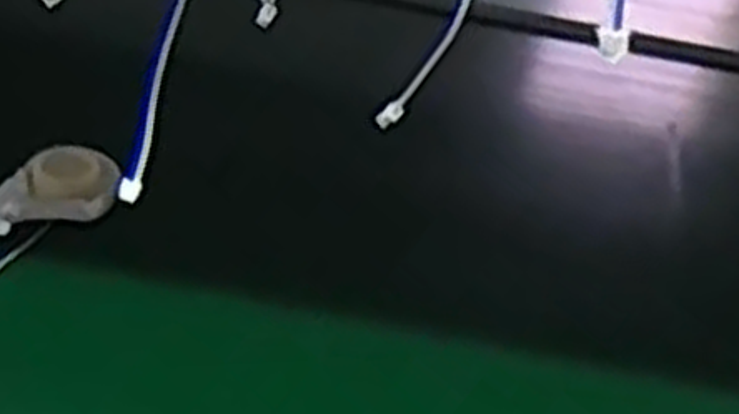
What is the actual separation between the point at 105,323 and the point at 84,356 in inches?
0.73

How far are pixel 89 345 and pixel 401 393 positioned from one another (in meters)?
0.146

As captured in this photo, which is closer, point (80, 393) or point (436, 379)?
point (80, 393)

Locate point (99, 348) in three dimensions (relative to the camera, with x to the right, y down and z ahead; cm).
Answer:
(-11.7, 6.1, 54.6)

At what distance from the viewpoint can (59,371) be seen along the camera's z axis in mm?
534

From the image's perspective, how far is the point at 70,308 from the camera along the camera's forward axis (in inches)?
21.69

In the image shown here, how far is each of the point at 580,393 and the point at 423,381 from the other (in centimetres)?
7.3

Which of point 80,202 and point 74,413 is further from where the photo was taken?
point 80,202

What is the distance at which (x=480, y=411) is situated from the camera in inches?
23.46

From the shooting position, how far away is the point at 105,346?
549 millimetres

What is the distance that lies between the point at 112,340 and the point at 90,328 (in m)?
0.011

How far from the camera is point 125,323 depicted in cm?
55.6

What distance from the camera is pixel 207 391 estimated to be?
559 millimetres

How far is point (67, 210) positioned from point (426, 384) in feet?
0.606

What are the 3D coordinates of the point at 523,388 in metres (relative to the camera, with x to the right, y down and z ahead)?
(0.071, 0.084, 0.600)

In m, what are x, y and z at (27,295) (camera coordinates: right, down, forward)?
(-0.149, 0.039, 0.551)

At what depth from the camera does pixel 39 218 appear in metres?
0.578

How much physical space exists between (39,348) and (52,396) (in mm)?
22

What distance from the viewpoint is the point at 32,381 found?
0.529m

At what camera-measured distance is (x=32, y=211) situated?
576 mm
